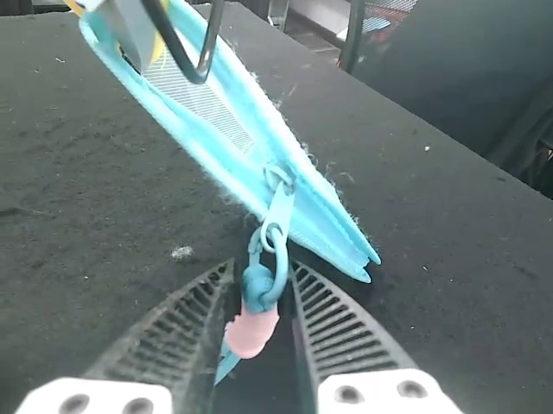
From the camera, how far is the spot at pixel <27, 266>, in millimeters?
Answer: Roughly 252 mm from the viewpoint.
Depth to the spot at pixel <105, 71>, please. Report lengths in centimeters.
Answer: Looks like 43.1 cm.
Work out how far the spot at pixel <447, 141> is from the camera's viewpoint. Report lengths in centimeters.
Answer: I'd say 43.7 cm.
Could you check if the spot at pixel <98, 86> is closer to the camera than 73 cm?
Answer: yes
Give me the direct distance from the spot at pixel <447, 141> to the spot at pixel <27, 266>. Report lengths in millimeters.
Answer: About 412 mm.
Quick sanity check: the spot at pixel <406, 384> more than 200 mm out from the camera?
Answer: no
